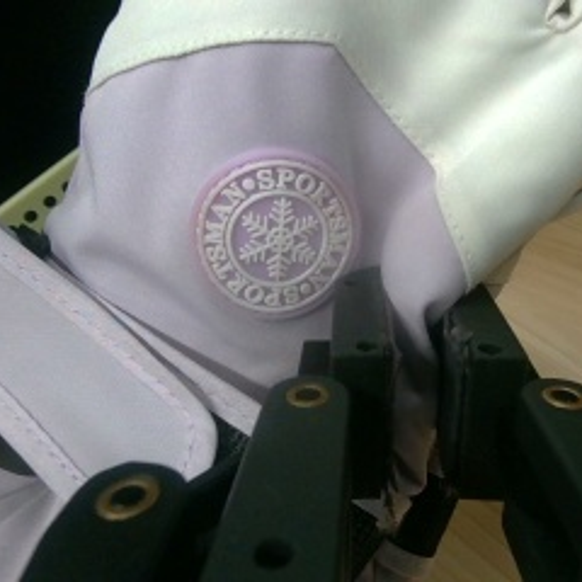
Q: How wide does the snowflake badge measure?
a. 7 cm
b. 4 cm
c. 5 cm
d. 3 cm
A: d
